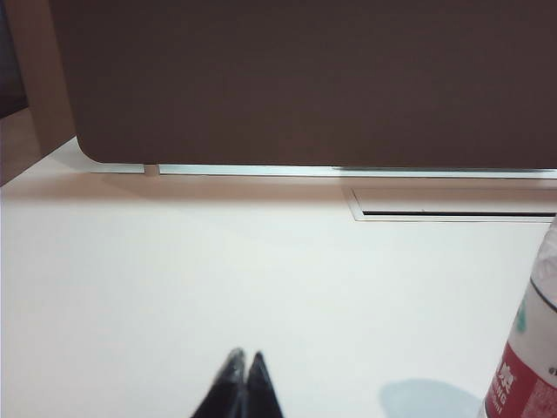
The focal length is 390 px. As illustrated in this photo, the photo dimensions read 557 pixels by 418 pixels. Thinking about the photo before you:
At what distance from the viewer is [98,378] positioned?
29.3cm

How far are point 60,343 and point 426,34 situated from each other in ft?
1.830

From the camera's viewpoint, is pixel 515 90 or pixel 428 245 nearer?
pixel 428 245

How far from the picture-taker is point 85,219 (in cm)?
51.0

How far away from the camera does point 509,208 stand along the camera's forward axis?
1.872 ft

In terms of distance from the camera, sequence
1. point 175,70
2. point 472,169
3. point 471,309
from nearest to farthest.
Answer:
1. point 471,309
2. point 175,70
3. point 472,169

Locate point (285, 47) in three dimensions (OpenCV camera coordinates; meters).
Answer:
(0.000, -0.226, 0.551)

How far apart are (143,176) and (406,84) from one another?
0.435 meters

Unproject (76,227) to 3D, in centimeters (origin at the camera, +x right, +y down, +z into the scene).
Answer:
(-25.9, 2.2, 49.1)

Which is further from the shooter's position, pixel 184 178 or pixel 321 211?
pixel 184 178

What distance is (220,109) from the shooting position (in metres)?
0.597

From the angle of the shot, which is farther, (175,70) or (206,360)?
(175,70)

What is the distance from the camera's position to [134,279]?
15.73 inches

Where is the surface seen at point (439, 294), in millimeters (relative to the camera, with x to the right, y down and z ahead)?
(152, 84, 391)

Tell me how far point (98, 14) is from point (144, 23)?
2.35 inches

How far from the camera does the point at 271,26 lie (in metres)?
0.537

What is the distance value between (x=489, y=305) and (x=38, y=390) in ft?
1.259

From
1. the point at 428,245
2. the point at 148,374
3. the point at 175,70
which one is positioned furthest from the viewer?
the point at 175,70

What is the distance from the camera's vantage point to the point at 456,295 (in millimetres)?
390

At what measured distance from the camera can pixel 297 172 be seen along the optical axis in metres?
0.660

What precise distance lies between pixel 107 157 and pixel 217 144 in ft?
0.589

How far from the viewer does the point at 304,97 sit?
23.12 inches

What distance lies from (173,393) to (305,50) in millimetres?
457
